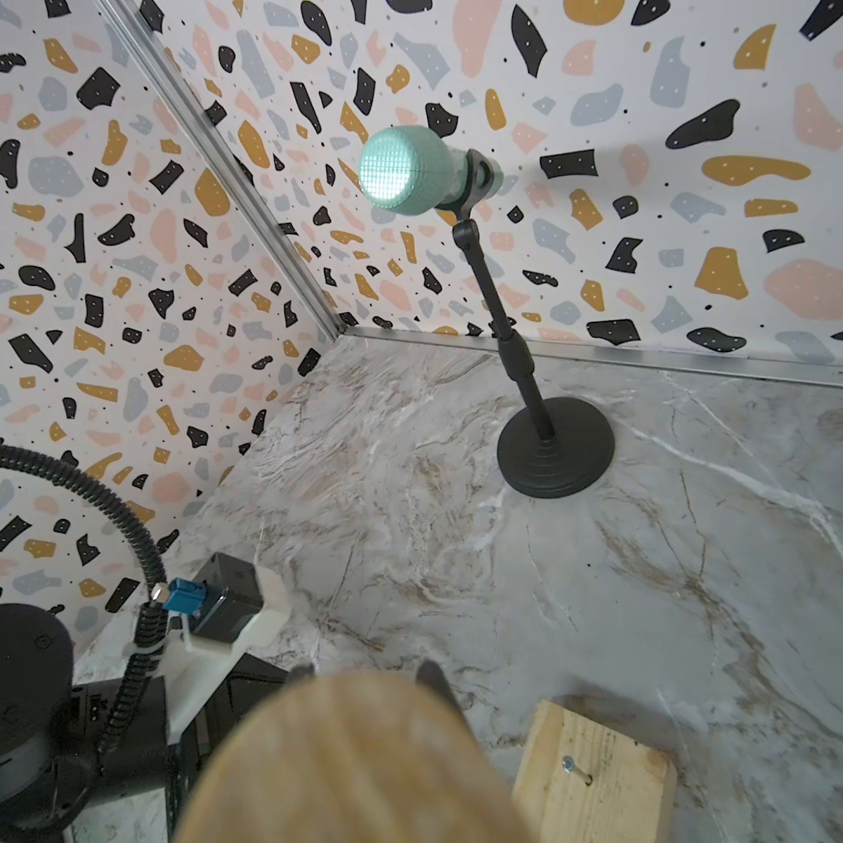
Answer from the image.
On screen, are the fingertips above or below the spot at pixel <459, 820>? Above
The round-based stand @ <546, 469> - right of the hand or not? Yes
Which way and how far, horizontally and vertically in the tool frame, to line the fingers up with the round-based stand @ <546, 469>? 7.0 in to the right / 6.5 in down
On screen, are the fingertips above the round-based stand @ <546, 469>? No
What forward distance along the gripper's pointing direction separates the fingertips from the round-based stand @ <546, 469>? Approximately 13.3 in
